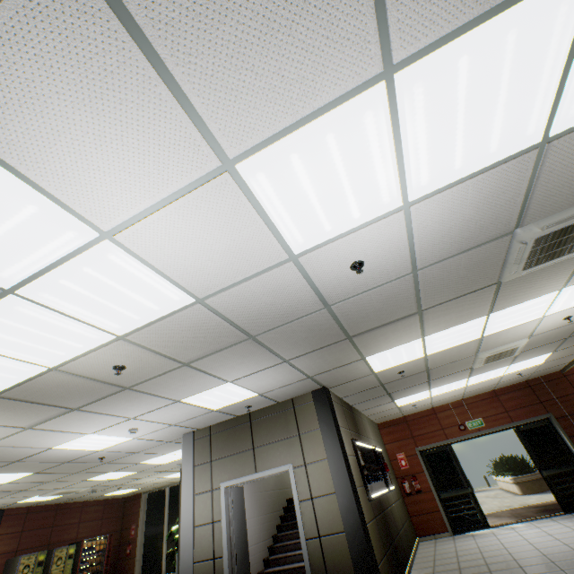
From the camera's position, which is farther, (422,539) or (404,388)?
(422,539)

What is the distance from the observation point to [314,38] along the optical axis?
134 centimetres

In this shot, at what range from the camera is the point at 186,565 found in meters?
5.11

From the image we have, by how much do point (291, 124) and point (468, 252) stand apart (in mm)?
2355

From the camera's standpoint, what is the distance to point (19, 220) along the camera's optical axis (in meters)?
1.77

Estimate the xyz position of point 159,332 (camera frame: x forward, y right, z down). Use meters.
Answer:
(3.04, -1.35, 0.48)

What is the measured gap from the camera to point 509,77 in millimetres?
1654

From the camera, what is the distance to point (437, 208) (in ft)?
7.79

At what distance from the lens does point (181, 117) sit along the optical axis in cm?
149

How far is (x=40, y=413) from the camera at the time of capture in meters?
4.10

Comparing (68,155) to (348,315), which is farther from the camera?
(348,315)

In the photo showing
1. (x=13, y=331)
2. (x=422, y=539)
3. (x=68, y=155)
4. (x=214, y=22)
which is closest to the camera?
(x=214, y=22)

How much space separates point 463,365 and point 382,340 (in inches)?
131

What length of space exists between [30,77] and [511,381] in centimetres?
1191

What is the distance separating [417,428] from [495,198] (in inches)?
383

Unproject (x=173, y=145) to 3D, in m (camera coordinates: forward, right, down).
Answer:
(1.60, -0.63, -0.79)

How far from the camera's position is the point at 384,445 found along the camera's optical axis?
10.0 meters

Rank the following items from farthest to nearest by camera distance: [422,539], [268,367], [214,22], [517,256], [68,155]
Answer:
[422,539], [268,367], [517,256], [68,155], [214,22]

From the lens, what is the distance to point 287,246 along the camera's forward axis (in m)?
2.41

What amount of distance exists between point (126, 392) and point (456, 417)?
10097 millimetres

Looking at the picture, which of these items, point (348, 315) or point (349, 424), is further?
point (349, 424)

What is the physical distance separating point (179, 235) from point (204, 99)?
93 centimetres

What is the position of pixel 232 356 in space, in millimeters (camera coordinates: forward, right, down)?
(3826, -723, 927)
